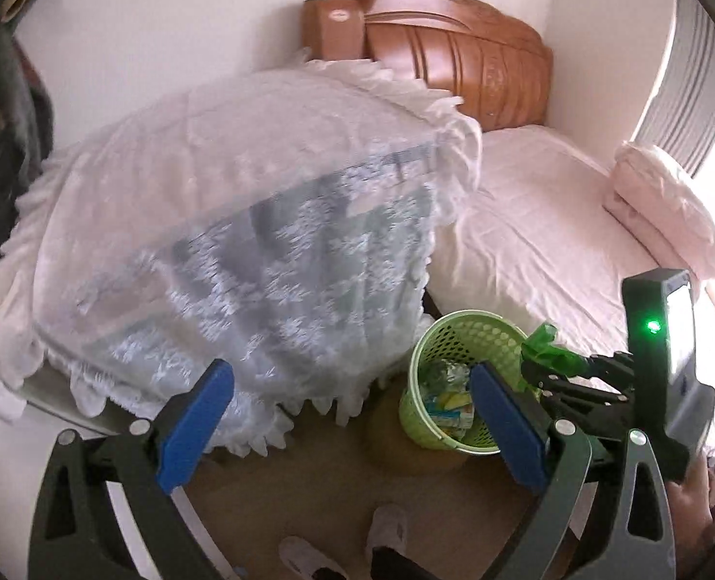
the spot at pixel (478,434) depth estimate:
23 inches
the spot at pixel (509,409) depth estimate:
3 inches
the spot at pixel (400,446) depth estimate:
27 inches
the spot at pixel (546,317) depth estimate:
22 inches
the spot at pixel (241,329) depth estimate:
15 inches
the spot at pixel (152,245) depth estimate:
9 inches
